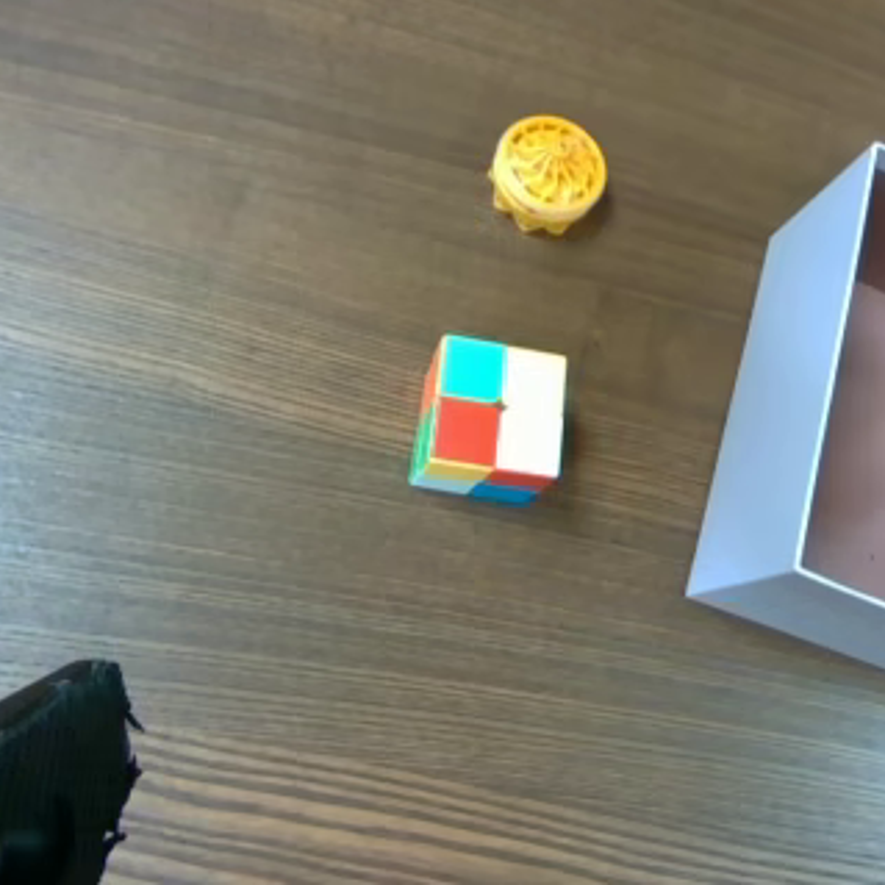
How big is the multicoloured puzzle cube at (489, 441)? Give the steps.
Actual size ~ 6.1 cm
Edges: (480, 498), (505, 348)
Apparent size = sqrt((505 - 480)**2 + (498 - 348)**2) = 152 px
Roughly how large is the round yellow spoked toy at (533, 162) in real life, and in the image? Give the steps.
Actual size ~ 5.2 cm
Edges: (504, 133), (584, 214)
Apparent size = sqrt((584 - 504)**2 + (214 - 133)**2) = 114 px
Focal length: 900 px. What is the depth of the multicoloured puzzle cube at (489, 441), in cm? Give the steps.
Depth = focal length * actual size / apparent size = 900 * 6.1 / 152 = 36.1 cm
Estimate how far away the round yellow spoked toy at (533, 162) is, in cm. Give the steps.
Depth = focal length * actual size / apparent size = 900 * 5.2 / 114 = 41.1 cm
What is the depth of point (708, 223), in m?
0.453
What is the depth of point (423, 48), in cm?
43.8
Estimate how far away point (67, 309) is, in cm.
35.3
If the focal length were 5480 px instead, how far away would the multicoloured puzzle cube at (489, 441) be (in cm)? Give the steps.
Depth = focal length * actual size / apparent size = 5480 * 6.1 / 152 = 219.9 cm
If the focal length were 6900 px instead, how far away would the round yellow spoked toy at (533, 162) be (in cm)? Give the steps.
Depth = focal length * actual size / apparent size = 6900 * 5.2 / 114 = 314.7 cm
